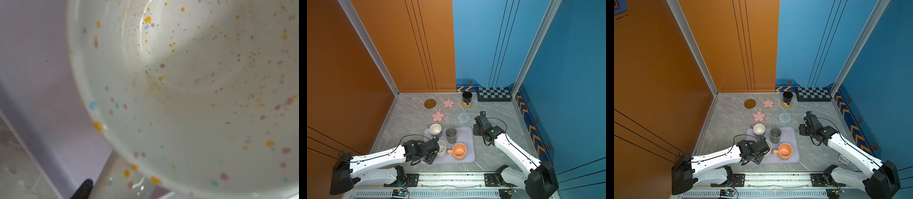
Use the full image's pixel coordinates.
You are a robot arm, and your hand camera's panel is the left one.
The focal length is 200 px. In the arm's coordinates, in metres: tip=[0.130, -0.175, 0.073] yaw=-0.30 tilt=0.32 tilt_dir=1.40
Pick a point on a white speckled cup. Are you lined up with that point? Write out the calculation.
White speckled cup: pixel (233, 37)
Going straight down, the gripper lands at: (155, 131)
Gap right in the picture ≈ 0.050 m
Gap up in the picture ≈ 0.067 m
Picture right, in the arm's axes = (cos(yaw), sin(yaw)) = (cos(-0.30), sin(-0.30)) = (0.955, -0.296)
Picture up, in the arm's axes = (-sin(yaw), cos(yaw)) = (0.296, 0.955)
Move = gap right × picture right + gap up × picture up = 0.050 × (0.955, -0.296) + 0.067 × (0.296, 0.955) = (0.068, 0.049) m
Goal = tip + move = (0.130, -0.175) + (0.068, 0.049) = (0.198, -0.126) m
Length of the move = √(0.068² + 0.049²) = 0.084 m
Lined up (within 0.02 m)? 0.084 ≥ 0.02, so no
